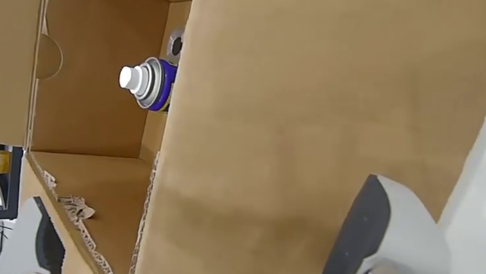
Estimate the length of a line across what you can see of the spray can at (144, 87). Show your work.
Actual size ≈ 4.1 cm
Edge pixels: (140, 106), (151, 58)
Size in pixels = √((151 − 140)² + (106 − 58)²) = 49 px
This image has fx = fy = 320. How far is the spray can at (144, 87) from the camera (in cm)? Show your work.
Distance = focal length × actual size / size in pixels = 320 × 4.1 / 49 = 26.8 cm
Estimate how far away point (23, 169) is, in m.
0.374
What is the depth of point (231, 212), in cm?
14.3
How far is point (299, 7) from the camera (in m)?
0.119
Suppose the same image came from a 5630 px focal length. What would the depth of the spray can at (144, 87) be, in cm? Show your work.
Distance = focal length × actual size / size in pixels = 5630 × 4.1 / 49 = 471.1 cm
